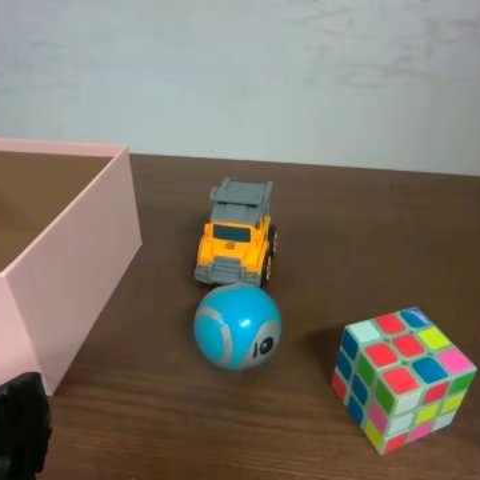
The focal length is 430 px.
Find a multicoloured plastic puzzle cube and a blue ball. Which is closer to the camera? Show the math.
Multicoloured plastic puzzle cube: pixel (403, 372), depth ~ 23.9 cm
Blue ball: pixel (238, 318), depth ~ 27.6 cm
Depths: 23.9 < 27.6
Closer: multicoloured plastic puzzle cube
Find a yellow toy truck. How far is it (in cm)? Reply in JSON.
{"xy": [238, 247], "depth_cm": 36.0}
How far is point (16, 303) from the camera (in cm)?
23.6
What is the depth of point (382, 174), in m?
0.600
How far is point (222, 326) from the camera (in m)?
0.275
